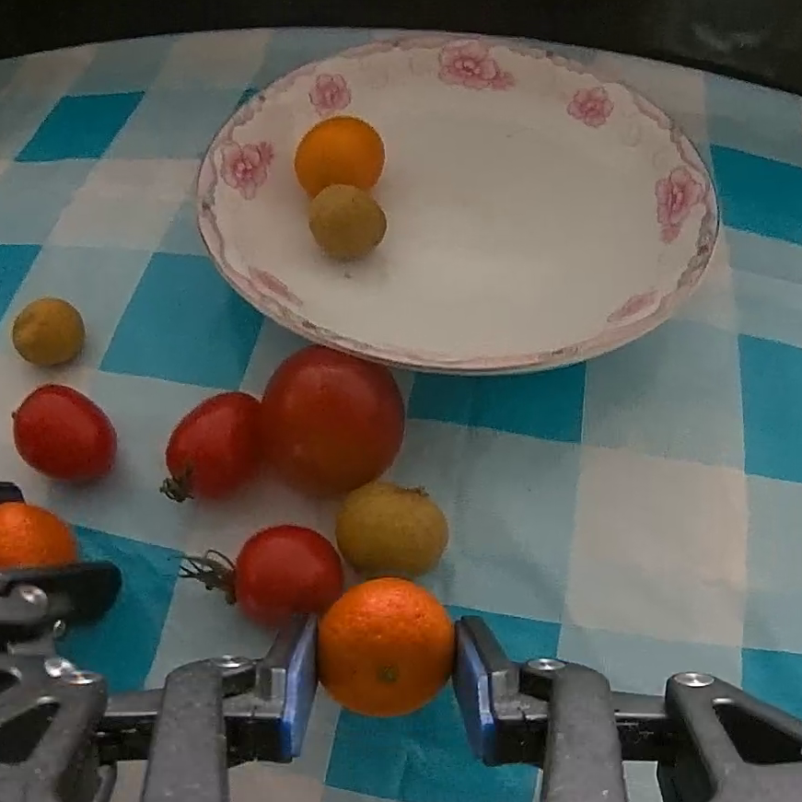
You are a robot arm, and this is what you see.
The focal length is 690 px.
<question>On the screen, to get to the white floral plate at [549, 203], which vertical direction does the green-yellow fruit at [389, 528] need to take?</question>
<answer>Up</answer>
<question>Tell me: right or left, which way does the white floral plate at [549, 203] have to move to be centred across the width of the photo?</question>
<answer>Left</answer>
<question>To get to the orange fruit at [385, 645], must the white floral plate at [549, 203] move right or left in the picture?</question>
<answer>Left</answer>
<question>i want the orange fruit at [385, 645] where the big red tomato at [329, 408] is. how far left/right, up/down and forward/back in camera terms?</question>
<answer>Left by 1 cm, up by 5 cm and forward by 5 cm</answer>
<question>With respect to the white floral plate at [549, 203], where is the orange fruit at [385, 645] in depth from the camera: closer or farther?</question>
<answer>Closer</answer>
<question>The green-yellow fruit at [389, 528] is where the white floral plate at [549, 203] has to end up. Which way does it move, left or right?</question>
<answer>Left</answer>
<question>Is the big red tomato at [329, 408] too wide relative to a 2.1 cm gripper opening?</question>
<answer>Yes</answer>
